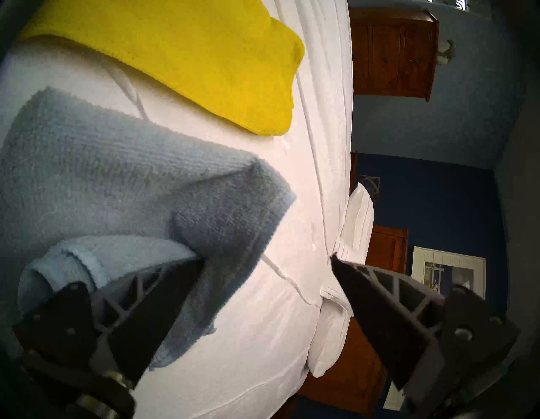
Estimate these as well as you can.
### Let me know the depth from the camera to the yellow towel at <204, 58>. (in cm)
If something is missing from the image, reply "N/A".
13.5 cm

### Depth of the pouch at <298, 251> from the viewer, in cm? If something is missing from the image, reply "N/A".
N/A

